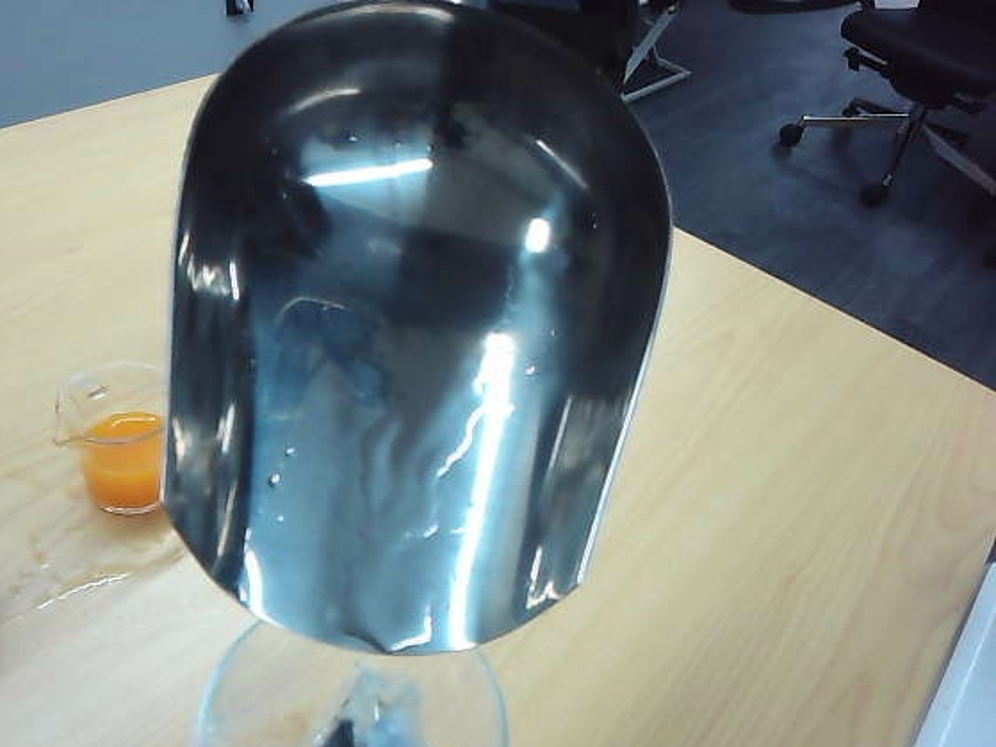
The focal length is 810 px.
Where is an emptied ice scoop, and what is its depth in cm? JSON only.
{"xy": [383, 450], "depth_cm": 18.8}
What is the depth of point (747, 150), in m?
2.798
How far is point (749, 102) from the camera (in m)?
3.119
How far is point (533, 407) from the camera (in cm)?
20.1
